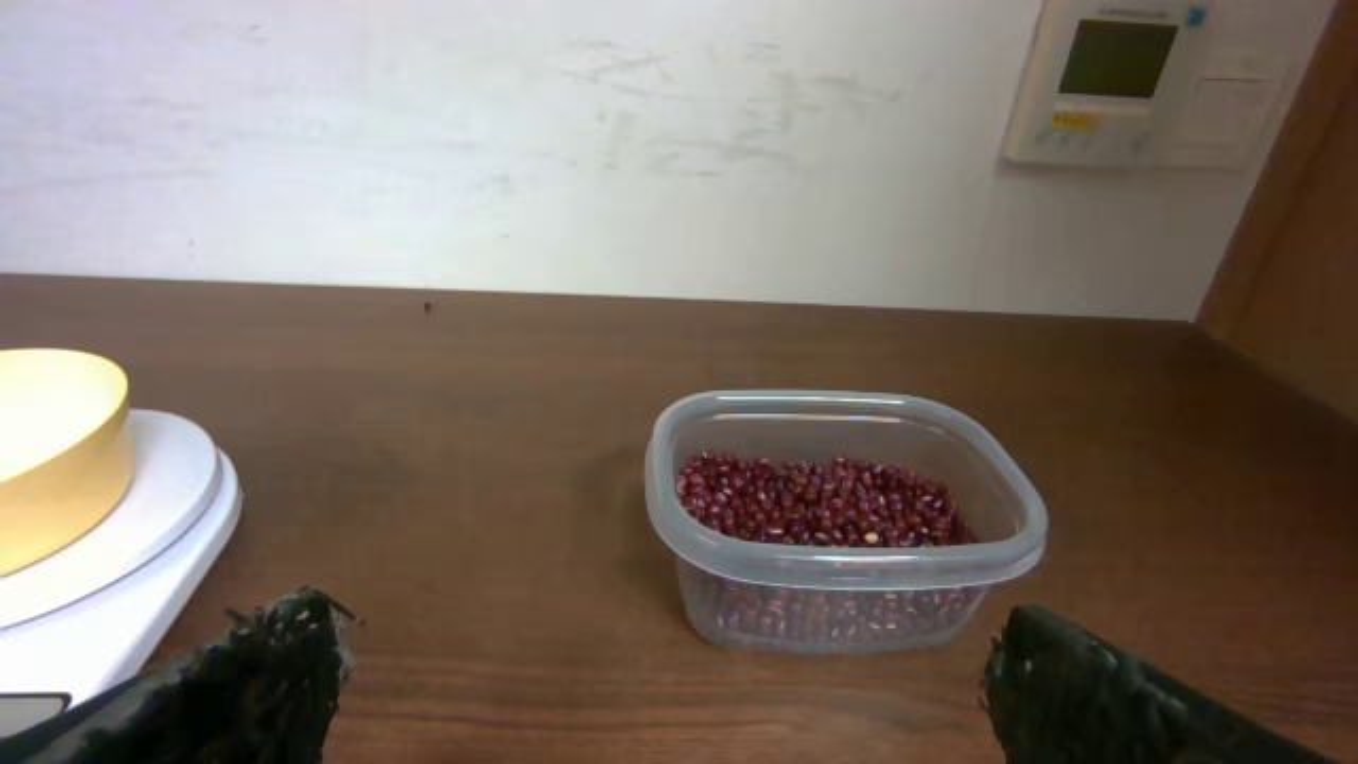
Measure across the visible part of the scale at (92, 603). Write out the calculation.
True size ~ 5.2 cm
Edges: (60, 550), (164, 631)
Apparent size = sqrt((164 - 60)**2 + (631 - 550)**2) = 132 px
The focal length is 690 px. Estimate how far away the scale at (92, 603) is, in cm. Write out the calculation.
Depth = focal length * true size / apparent size = 690 * 5.2 / 132 = 27.2 cm
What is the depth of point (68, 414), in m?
0.280
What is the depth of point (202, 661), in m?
0.071
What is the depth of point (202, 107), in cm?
53.1
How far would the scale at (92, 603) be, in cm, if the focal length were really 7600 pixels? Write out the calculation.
Depth = focal length * true size / apparent size = 7600 * 5.2 / 132 = 299.4 cm
